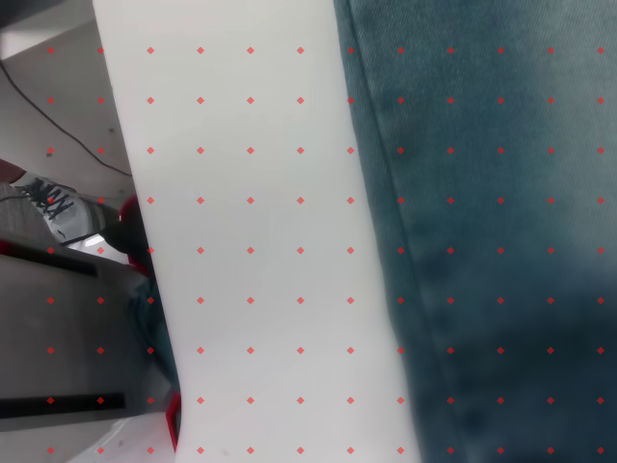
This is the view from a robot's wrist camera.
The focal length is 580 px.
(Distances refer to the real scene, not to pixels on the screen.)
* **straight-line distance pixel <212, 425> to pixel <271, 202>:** 8.8 centimeters
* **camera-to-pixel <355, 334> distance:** 21.2 centimeters
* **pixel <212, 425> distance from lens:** 22.2 centimeters
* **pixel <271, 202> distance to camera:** 23.4 centimeters
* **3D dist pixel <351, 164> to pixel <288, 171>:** 2.6 centimeters
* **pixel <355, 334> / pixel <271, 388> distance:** 3.8 centimeters
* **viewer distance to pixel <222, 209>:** 24.0 centimeters
